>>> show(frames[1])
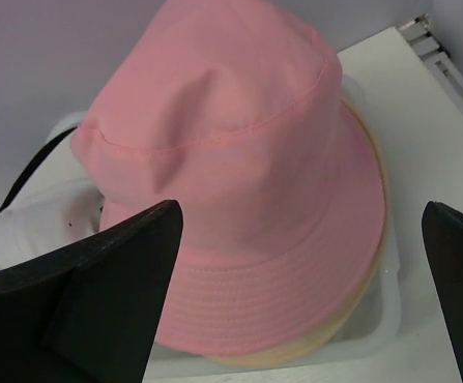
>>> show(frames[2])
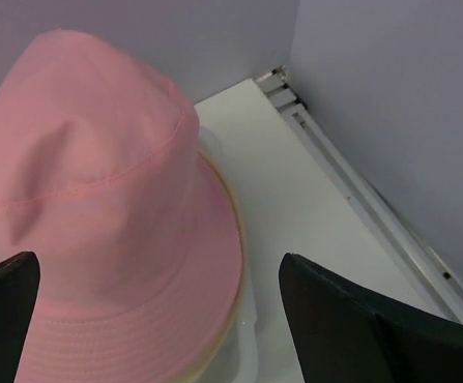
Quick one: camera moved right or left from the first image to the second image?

right

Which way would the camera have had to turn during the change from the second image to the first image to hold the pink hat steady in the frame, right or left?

right

